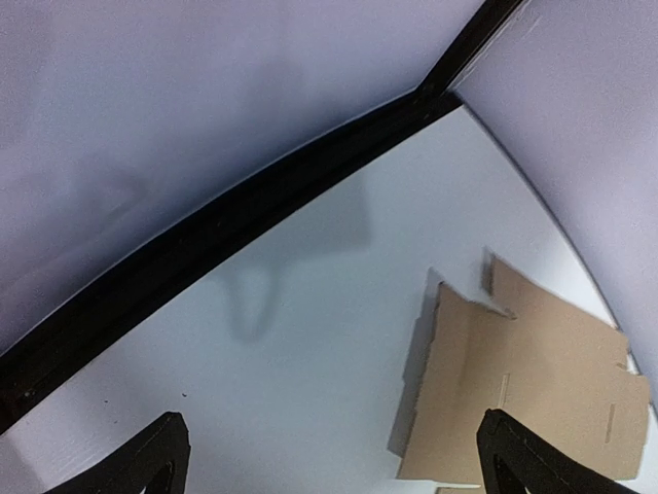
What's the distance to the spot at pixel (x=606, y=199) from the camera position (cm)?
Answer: 38.2 centimeters
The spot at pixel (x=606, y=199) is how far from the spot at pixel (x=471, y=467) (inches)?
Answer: 15.6 inches
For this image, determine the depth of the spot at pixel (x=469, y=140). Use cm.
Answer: 41.7 centimeters
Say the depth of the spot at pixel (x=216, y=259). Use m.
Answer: 0.278 meters
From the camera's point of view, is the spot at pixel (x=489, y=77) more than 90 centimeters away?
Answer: no
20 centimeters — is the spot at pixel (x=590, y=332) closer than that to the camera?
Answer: no
